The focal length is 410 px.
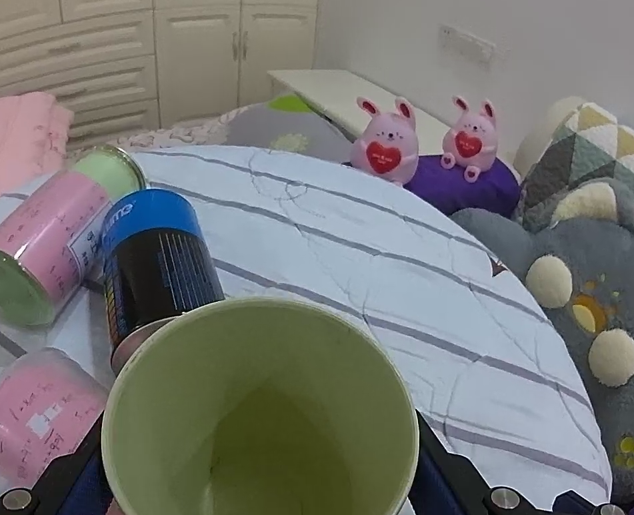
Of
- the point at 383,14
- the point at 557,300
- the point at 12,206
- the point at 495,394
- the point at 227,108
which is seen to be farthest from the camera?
the point at 227,108

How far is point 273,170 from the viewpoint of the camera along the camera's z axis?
15.27 inches

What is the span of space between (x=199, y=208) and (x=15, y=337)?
17.8 cm

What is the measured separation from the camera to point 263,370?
0.123 meters

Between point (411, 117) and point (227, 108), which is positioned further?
point (227, 108)

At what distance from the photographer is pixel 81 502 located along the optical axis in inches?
2.57

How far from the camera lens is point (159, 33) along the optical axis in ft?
4.987

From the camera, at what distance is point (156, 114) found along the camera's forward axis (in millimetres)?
1733

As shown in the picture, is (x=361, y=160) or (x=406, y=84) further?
(x=406, y=84)

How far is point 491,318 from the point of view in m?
0.278

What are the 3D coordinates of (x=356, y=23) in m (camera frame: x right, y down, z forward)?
(0.203, -1.026, 1.590)

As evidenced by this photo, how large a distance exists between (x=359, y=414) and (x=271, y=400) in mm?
32

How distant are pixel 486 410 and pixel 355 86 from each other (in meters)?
1.511

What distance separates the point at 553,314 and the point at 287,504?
0.650m

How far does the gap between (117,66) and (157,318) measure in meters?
1.780

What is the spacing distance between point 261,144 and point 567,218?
809mm

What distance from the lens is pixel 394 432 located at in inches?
3.83

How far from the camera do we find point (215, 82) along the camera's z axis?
5.880ft

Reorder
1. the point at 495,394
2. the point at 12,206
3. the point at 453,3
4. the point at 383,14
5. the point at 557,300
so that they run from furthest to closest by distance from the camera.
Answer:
the point at 383,14, the point at 453,3, the point at 557,300, the point at 12,206, the point at 495,394

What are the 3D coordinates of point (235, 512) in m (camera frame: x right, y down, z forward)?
(-0.029, 0.097, 0.133)

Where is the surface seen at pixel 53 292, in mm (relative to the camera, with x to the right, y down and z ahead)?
(-147, 17, 197)

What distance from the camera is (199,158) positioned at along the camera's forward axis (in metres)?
0.392
